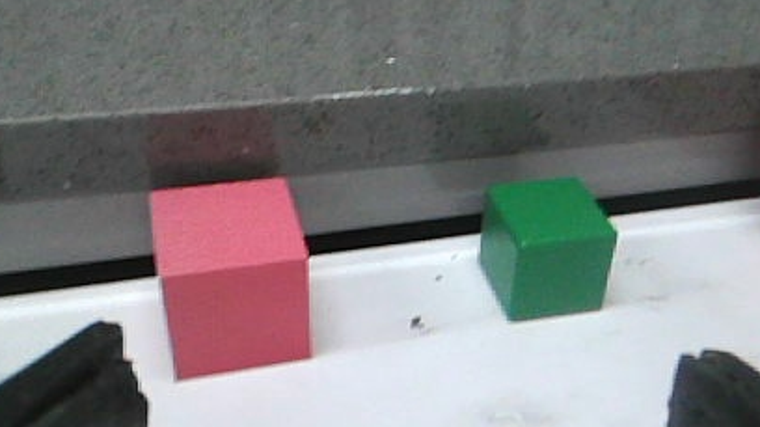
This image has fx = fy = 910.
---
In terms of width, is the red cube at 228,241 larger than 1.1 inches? yes
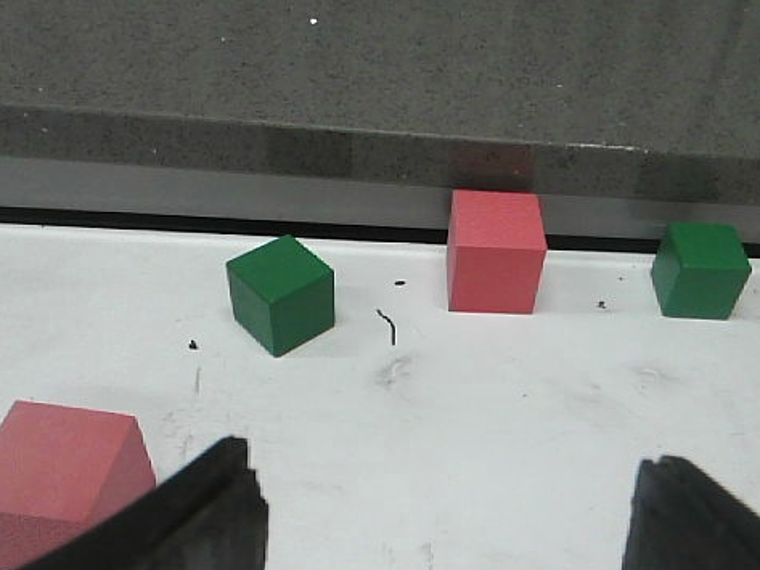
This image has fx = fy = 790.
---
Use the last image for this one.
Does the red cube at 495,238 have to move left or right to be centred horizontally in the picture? left
